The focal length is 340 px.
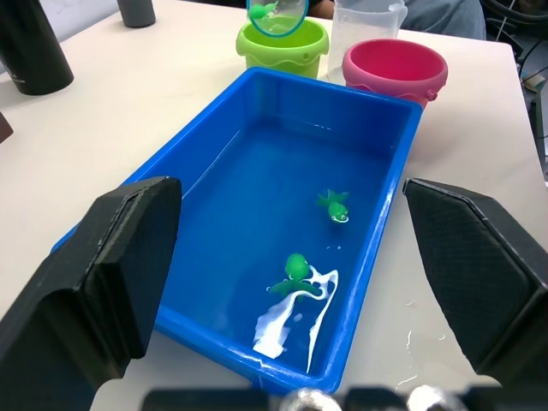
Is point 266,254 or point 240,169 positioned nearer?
point 266,254

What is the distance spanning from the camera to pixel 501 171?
37.0 cm

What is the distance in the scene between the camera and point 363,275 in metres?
0.20

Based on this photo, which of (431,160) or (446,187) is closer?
(446,187)

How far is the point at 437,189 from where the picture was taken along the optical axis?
3.29 inches

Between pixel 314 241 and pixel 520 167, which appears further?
pixel 520 167

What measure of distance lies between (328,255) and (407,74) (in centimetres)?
26.3

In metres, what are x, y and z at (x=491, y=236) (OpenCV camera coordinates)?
(0.043, 0.007, 0.065)

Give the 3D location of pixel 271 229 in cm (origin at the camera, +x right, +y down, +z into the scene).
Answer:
(-0.3, 2.3, 29.9)

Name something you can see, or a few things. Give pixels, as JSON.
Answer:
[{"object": "clear cup", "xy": [367, 19]}]

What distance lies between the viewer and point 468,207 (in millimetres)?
71

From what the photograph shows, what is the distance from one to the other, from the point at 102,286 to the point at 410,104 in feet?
1.09

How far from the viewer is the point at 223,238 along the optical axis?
294mm

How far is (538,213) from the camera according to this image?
1.076 feet

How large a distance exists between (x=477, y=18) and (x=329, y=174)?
0.86 m

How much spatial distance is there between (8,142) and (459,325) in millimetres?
515

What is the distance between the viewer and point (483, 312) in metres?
0.07

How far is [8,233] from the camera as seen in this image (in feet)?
1.03
